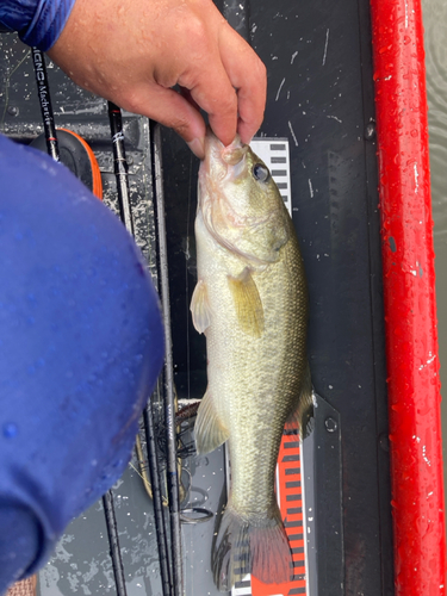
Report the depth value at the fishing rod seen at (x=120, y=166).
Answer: approximately 15.5 inches
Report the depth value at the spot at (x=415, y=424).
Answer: approximately 17.6 inches
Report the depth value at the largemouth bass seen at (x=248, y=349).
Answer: approximately 17.6 inches
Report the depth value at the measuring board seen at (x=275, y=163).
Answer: approximately 20.1 inches
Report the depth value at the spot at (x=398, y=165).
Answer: approximately 17.6 inches
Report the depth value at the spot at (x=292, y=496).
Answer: approximately 20.2 inches
